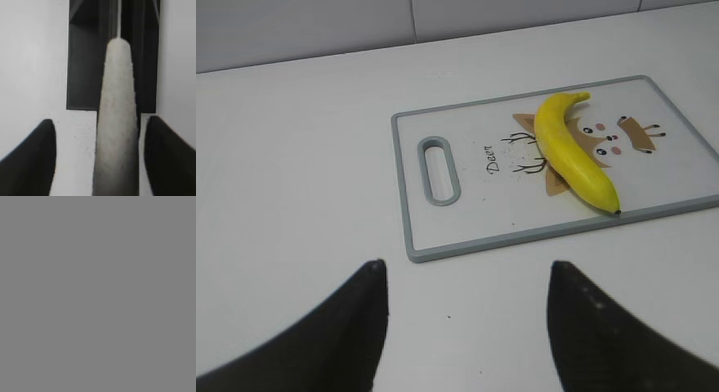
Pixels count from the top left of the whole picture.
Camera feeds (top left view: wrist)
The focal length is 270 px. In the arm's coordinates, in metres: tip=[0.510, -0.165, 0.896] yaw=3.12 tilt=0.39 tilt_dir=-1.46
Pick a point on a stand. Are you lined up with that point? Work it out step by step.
Stand: at (87, 43)
Going straight down, the gripper lands at: (101, 139)
Offset right in the image: about -0.016 m
Offset up in the image: about 0.055 m
Image right, in the arm's axes = (cos(yaw), sin(yaw)) = (cos(3.12), sin(3.12)) = (-1.000, 0.022)
Image up, in the arm's axes = (-sin(yaw), cos(yaw)) = (-0.022, -1.000)
Move = offset right * image right + offset up * image up = -0.016 * (-1.000, 0.022) + 0.055 * (-0.022, -1.000) = (0.015, -0.055) m
New position = tip + move = (0.510, -0.165) + (0.015, -0.055) = (0.525, -0.220) m
Length of the move = sqrt(0.015^2 + (-0.055)^2) = 0.057 m
Lined up (within 0.02 m)? 0.057 >= 0.02, so no
